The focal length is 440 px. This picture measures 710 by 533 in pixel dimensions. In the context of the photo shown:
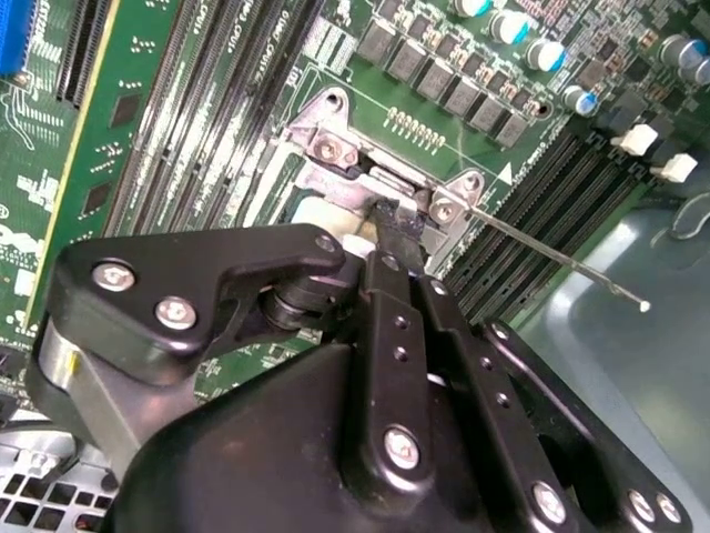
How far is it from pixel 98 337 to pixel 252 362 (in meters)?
0.133

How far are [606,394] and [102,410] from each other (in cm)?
15.4

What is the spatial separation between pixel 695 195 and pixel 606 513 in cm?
12.2

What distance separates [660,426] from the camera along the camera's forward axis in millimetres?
133

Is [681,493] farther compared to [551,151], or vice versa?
[551,151]

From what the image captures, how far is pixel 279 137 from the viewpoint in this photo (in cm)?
14.2

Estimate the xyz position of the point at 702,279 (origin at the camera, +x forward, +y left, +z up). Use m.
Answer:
(0.140, -0.112, -0.005)

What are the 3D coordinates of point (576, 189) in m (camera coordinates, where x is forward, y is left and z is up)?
(0.158, -0.081, 0.027)

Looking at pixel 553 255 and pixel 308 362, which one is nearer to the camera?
pixel 308 362

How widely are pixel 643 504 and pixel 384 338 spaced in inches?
2.19

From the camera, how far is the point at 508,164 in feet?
0.504

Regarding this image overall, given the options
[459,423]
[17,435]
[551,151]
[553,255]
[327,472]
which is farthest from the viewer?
[17,435]

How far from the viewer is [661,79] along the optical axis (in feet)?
0.464

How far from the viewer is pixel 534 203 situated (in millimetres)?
161

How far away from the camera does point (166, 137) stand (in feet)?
0.450

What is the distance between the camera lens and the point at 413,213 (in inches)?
6.11

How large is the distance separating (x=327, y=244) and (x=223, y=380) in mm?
117

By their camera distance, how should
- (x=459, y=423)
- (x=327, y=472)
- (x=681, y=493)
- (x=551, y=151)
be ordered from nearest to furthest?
(x=327, y=472), (x=459, y=423), (x=681, y=493), (x=551, y=151)

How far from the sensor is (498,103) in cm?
13.6

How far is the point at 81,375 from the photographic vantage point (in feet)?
0.228

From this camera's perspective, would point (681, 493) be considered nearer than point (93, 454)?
Yes

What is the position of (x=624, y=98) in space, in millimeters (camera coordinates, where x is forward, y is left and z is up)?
(139, -86, 53)

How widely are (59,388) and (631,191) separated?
0.182 metres
